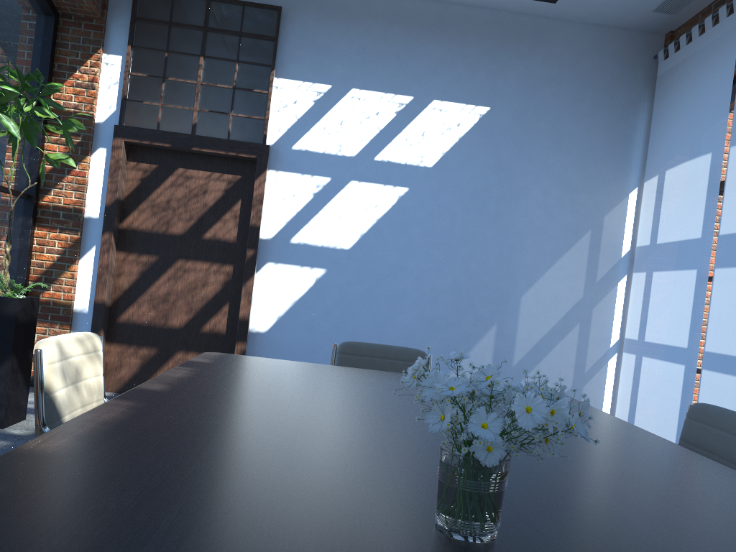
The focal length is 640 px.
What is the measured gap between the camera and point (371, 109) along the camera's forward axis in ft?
19.5

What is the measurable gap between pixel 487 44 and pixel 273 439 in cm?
541

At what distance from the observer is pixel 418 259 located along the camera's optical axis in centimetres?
600

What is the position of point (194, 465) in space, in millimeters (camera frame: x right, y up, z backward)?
(-347, -328, -1273)

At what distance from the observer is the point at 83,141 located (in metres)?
5.75

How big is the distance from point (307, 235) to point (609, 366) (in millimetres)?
3148

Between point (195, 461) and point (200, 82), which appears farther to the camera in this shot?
point (200, 82)

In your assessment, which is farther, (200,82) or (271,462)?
(200,82)

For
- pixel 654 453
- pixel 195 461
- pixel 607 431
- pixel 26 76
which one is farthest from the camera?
pixel 26 76

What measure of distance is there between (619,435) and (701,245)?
11.1 feet

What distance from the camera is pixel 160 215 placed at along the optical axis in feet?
19.4

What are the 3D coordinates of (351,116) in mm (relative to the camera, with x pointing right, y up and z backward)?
(-151, 1729, -5943)

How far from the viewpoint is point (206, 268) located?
594 cm

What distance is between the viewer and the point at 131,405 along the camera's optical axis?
1.76 m

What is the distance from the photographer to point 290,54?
5.90m

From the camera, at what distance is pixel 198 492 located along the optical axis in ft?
3.67

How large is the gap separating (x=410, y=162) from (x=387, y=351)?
9.63 feet

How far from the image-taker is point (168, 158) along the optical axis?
232 inches

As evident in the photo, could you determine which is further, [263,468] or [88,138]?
[88,138]

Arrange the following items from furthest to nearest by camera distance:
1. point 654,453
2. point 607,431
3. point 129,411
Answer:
point 607,431
point 654,453
point 129,411

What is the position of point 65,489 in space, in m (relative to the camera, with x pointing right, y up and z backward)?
(-0.50, -0.31, -1.06)

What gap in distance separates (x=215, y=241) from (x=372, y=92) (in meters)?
2.02

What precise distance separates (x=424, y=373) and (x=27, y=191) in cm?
567
